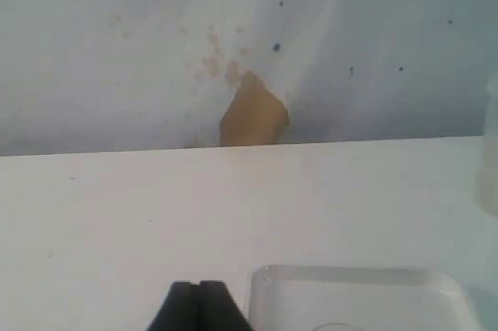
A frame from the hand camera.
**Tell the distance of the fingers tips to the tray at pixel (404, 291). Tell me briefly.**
I'd put it at 33.7 centimeters.

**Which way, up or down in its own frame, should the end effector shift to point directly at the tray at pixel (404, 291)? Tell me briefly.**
Move the gripper down.

